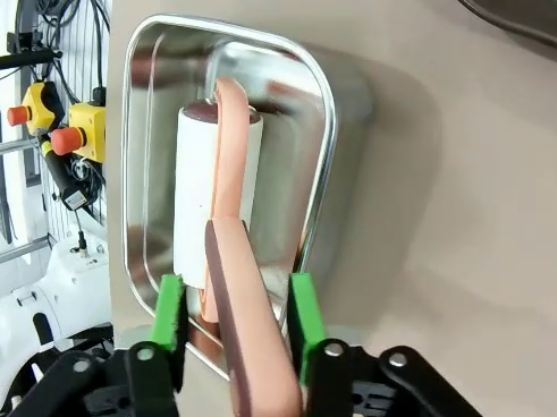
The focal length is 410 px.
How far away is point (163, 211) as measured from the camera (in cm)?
26.5

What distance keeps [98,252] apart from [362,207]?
0.602 meters

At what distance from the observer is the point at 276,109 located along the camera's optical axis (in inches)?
8.63

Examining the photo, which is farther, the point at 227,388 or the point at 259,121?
the point at 227,388

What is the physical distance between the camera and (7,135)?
838 mm

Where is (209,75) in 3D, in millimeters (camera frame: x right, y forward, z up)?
(-41, 237, 80)

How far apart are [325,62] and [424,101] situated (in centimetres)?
5.4

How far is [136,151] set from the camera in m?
0.228

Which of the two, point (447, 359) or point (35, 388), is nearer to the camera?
point (35, 388)

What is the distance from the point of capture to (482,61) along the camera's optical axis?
0.150 m

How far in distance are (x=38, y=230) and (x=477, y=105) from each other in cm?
101.6

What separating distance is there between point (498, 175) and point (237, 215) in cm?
11.7

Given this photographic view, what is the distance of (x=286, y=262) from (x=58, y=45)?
2.126ft

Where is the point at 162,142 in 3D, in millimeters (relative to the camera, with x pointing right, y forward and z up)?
(-70, 240, 40)

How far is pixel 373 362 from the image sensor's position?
109 millimetres

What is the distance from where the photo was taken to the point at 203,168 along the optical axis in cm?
19.8

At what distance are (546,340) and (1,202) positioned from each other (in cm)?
120.6

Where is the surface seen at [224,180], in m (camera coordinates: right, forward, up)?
(-0.024, 0.180, 0.012)

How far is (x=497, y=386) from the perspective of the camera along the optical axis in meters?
0.182

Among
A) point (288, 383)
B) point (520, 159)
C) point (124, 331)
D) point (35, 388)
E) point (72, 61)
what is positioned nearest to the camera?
point (35, 388)

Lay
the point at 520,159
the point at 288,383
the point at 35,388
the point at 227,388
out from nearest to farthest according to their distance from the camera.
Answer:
the point at 35,388 < the point at 288,383 < the point at 520,159 < the point at 227,388

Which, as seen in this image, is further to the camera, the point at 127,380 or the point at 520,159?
the point at 520,159

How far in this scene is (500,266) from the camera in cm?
16.9
